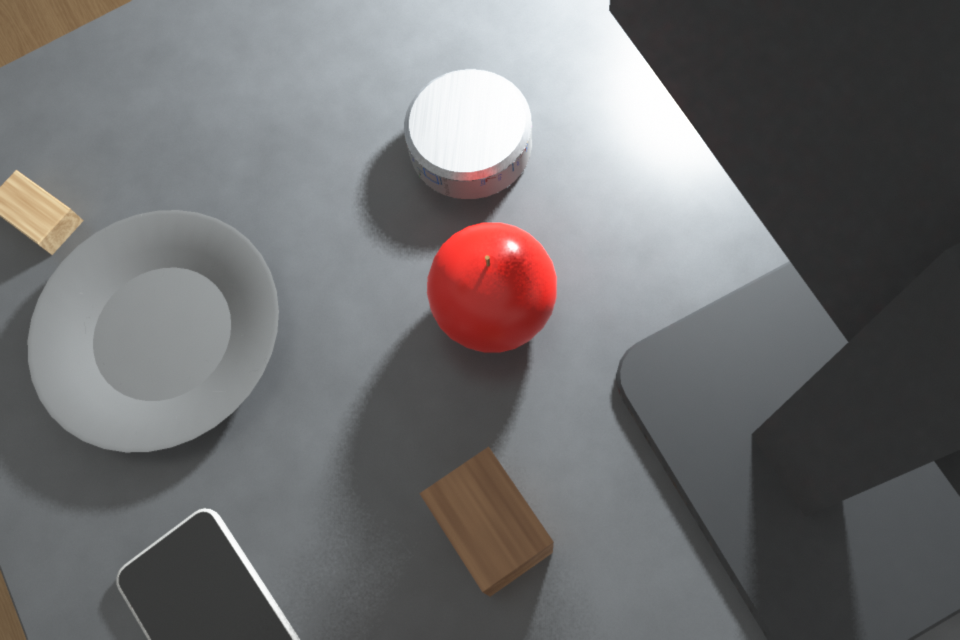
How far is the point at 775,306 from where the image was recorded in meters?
0.550

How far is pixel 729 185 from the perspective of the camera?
1.939 feet

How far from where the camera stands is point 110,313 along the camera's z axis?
58.7 cm

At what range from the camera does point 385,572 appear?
523mm

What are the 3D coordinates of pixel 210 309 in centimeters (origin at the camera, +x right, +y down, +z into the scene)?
(-17.8, -0.7, 58.3)

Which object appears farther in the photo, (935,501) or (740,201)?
(740,201)

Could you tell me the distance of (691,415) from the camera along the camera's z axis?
531mm

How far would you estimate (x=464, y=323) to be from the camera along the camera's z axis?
1.675ft

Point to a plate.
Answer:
(153, 331)

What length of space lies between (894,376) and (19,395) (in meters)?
0.519

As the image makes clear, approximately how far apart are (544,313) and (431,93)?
17.8cm

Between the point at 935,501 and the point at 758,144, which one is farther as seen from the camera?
the point at 935,501

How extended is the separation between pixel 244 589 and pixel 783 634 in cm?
30.8

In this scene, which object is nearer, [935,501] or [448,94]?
[935,501]

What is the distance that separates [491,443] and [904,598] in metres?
0.248

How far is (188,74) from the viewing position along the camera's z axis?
65.2 centimetres

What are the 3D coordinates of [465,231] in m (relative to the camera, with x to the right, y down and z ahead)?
(-0.009, -0.053, 0.526)

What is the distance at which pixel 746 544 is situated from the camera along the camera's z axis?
50.4 cm
